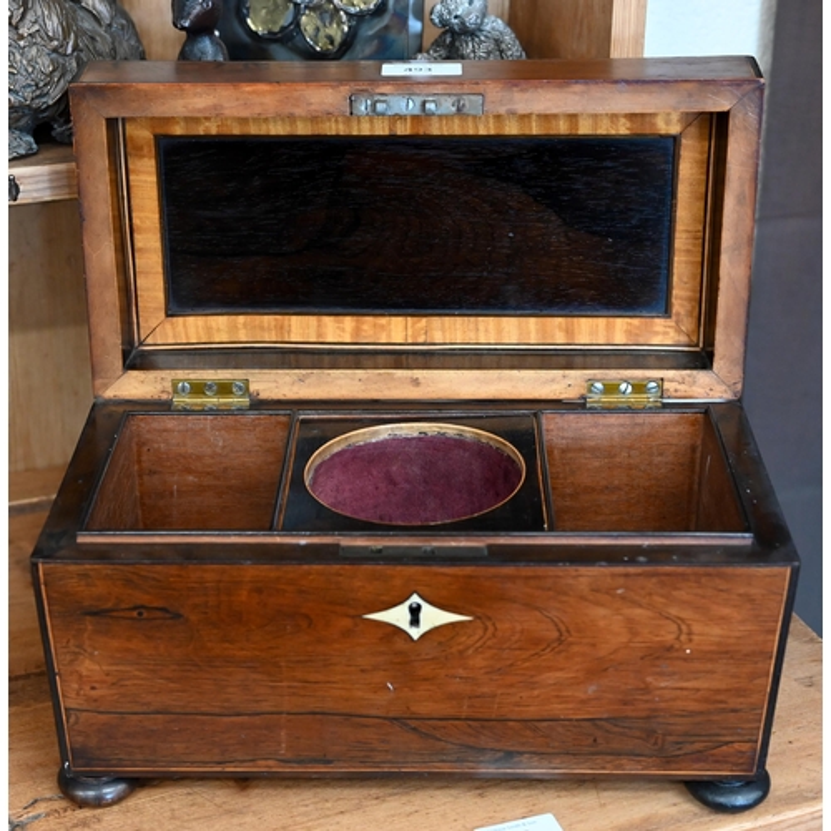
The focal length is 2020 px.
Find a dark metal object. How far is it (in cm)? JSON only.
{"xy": [416, 103], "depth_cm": 84.2}
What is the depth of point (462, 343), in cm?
92.3
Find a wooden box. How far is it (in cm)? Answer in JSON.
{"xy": [417, 431], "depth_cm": 89.4}
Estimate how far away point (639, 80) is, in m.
0.84
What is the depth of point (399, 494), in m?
0.93
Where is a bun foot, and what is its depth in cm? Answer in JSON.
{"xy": [732, 793], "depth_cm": 81.5}
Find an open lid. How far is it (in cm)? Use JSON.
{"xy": [421, 228], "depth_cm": 91.1}
